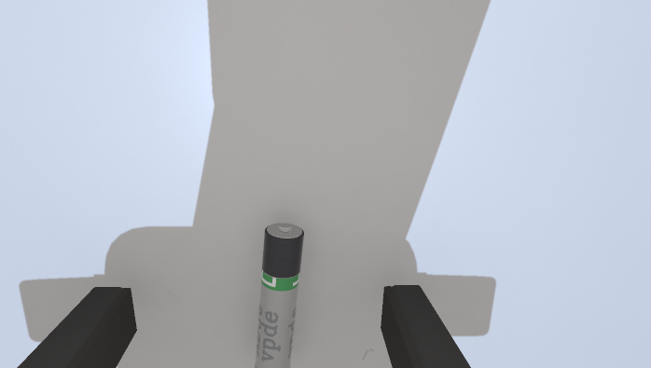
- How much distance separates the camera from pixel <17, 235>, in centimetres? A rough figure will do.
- 10 cm
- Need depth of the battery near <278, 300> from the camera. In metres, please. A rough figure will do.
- 0.10 m
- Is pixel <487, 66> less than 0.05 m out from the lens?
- No
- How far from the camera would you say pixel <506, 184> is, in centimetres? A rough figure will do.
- 11 cm
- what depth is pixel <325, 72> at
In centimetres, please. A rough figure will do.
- 10 cm
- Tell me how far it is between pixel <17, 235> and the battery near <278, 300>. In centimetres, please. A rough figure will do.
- 7 cm
